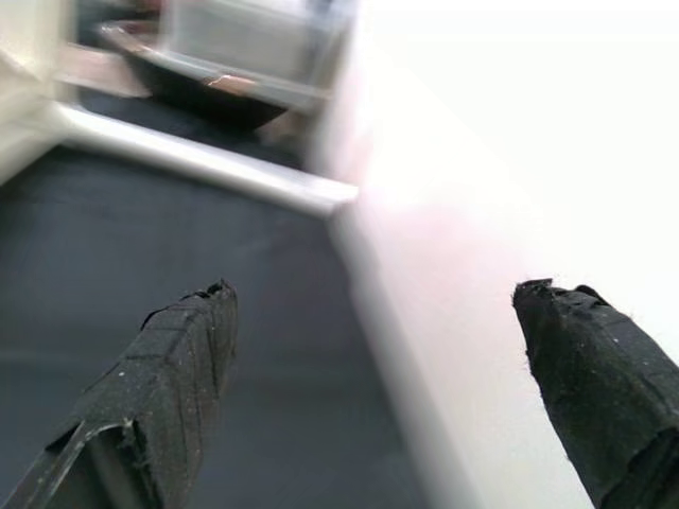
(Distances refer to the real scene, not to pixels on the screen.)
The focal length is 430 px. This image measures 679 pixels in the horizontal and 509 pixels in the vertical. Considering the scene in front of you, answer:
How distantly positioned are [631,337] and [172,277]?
0.40m

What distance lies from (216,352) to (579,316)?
72mm

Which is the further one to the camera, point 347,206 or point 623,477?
point 347,206

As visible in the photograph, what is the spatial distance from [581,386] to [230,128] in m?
0.84

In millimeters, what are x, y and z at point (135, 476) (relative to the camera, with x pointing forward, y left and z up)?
(62, 30, -33)

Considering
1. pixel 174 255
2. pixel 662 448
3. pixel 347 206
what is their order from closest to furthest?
pixel 662 448 → pixel 174 255 → pixel 347 206

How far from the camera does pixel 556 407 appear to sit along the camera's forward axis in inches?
3.40

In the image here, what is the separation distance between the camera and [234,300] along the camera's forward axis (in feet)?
0.34

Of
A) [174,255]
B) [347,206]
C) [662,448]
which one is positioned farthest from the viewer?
[347,206]

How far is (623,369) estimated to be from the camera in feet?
0.23

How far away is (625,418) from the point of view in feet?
0.22

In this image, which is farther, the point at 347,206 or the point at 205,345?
the point at 347,206

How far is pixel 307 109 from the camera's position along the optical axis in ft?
2.65

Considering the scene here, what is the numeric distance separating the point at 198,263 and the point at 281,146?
1.525 feet

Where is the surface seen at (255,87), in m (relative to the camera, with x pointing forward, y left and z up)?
(0.774, 0.153, 0.292)

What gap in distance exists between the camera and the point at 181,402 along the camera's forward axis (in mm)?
73

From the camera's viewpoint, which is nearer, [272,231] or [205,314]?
[205,314]

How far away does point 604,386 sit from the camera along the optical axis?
71mm

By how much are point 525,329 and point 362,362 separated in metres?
0.32

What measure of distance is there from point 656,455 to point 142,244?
0.45 metres

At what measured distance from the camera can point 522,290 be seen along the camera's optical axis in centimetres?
10.1

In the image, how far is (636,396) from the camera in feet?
0.21

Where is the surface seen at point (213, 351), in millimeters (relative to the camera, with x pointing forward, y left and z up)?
(87, 26, -21)
